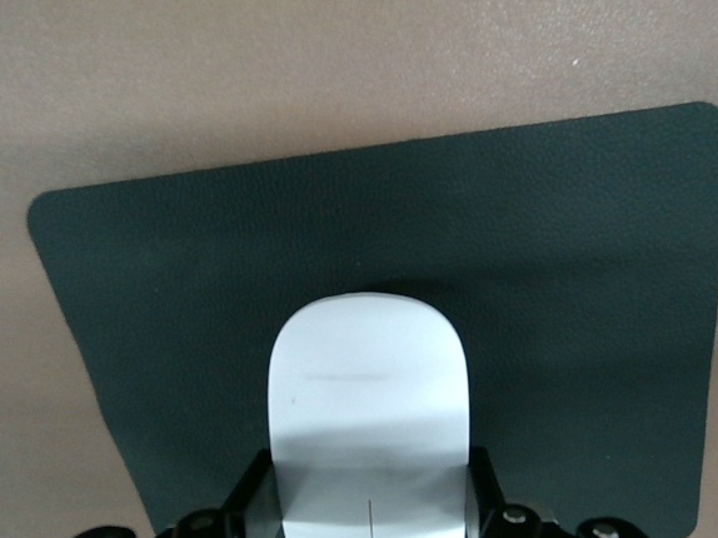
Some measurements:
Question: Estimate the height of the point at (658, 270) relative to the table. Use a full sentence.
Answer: Measured up from the table, the point at (658, 270) is at 0.0 cm.

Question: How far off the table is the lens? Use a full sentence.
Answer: The lens's height over the table is 14.2 cm.

